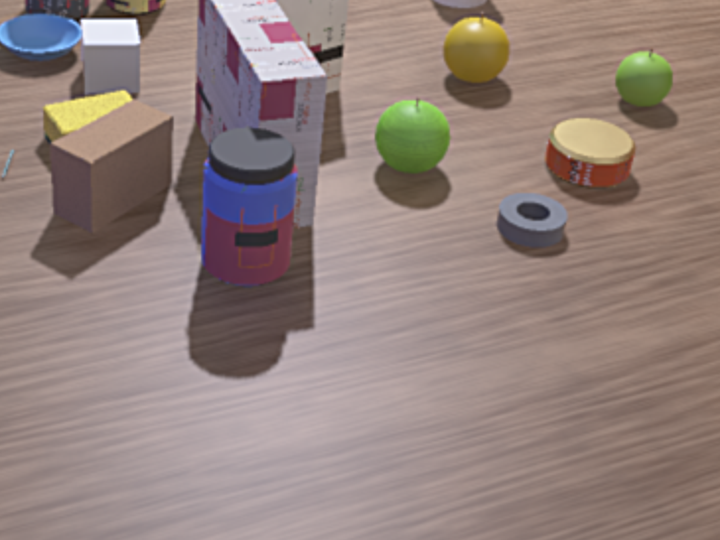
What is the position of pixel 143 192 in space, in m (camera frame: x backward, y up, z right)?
(-1.258, 0.072, -0.201)

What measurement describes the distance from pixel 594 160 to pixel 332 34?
0.30 metres

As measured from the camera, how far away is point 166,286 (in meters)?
1.16

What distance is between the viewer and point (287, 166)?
3.677 feet

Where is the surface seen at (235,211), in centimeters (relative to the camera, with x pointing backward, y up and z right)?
(-112.5, 4.8, -10.2)

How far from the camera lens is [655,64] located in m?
1.48

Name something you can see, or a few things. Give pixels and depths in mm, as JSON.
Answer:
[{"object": "can", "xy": [590, 152], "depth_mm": 1348}, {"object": "cube", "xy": [111, 56], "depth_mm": 1401}]

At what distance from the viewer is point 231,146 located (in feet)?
3.71

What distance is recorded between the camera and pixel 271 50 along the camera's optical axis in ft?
3.94

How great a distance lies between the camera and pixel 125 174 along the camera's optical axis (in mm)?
1223

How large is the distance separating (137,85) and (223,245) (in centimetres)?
34.9

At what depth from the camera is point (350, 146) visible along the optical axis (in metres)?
1.38

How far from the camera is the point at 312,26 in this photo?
1.40 m
